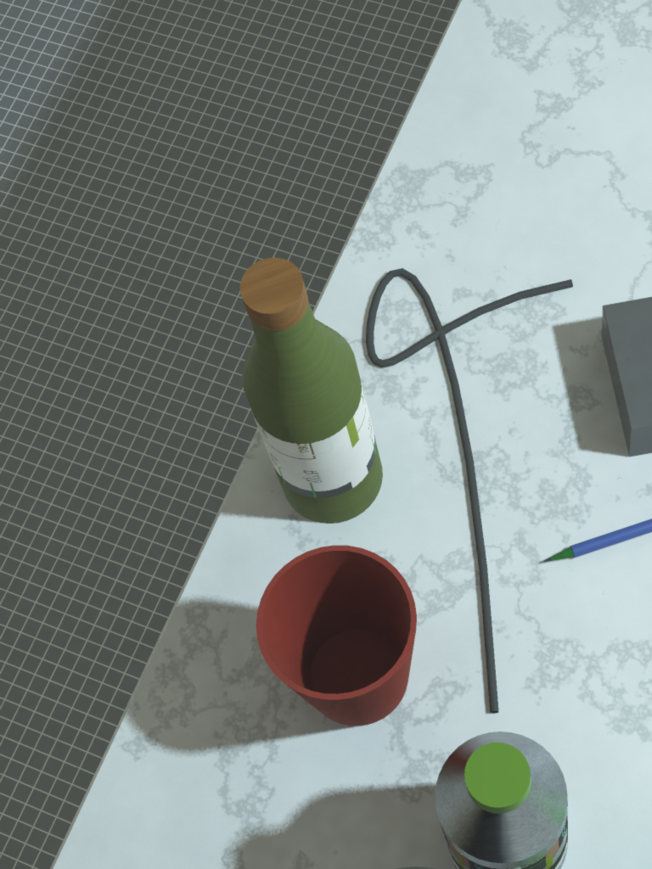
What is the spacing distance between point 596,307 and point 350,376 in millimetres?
224

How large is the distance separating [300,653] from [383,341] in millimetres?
209

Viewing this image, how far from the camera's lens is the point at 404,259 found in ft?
3.560

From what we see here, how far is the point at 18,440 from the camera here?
188.3 cm

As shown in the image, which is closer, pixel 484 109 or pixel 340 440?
pixel 340 440

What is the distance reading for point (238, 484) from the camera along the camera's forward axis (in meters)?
1.037

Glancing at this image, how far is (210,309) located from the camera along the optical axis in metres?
1.920

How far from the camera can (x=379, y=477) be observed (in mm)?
1016

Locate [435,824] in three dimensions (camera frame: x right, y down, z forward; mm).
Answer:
(58, 209, 940)

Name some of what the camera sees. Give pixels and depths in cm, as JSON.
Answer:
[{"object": "bottle", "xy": [307, 399], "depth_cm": 88.1}]

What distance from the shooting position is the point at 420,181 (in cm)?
110.7

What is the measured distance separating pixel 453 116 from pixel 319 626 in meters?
0.356

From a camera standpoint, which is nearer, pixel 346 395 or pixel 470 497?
pixel 346 395

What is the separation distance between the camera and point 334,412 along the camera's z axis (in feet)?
2.935

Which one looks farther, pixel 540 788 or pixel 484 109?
pixel 484 109

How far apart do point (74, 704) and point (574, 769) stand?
2.959 feet

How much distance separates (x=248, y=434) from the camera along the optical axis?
185.2 cm

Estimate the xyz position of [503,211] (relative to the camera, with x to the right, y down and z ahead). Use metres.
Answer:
(0.110, -0.138, 1.090)
